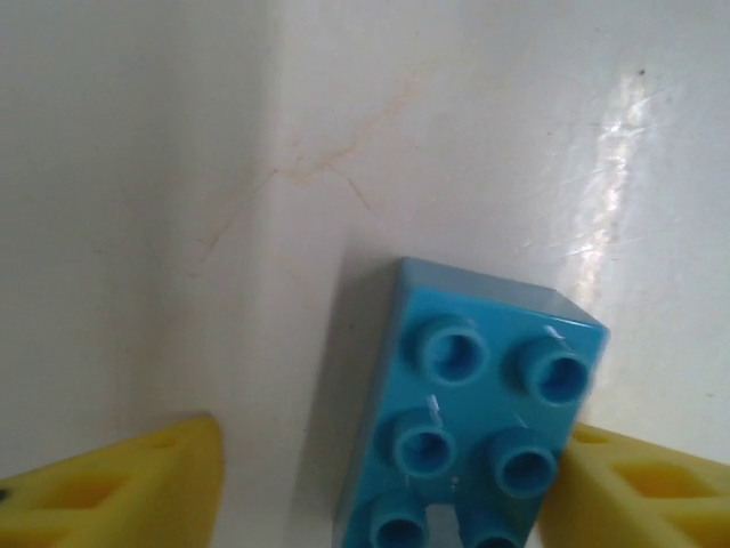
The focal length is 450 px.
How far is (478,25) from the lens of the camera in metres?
0.073

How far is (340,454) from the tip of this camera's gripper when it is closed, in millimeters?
8

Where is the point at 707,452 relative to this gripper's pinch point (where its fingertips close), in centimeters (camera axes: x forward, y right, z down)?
(0.1, 7.1, 0.3)

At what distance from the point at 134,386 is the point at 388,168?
67mm

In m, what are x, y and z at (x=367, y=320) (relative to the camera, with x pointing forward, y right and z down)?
(0.087, 0.000, 0.009)

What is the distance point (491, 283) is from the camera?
79mm

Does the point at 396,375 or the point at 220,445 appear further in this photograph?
the point at 220,445

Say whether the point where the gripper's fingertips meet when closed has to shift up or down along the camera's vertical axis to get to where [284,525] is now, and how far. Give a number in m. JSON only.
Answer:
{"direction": "down", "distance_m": 0.021}

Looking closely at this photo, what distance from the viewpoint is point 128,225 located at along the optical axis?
3.23 inches

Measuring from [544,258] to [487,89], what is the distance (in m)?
0.032

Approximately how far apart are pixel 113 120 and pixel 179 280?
30mm

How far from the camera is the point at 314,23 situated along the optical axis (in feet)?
0.240

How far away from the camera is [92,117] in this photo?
0.253ft

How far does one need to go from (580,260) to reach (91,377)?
99mm

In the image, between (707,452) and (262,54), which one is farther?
(707,452)

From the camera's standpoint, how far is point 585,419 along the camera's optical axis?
92 mm

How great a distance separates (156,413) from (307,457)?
0.107 feet

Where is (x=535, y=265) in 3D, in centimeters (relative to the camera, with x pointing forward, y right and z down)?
(8.4, 3.2, -0.1)

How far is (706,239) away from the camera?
0.082 metres

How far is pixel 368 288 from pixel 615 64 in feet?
0.187

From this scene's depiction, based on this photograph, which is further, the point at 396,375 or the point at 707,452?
the point at 707,452

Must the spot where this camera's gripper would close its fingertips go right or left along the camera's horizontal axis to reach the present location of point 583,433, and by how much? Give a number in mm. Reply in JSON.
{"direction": "right", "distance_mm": 38}

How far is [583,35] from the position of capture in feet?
0.242

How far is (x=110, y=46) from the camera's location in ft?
0.243

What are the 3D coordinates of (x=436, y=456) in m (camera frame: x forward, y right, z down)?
(0.073, 0.012, 0.030)
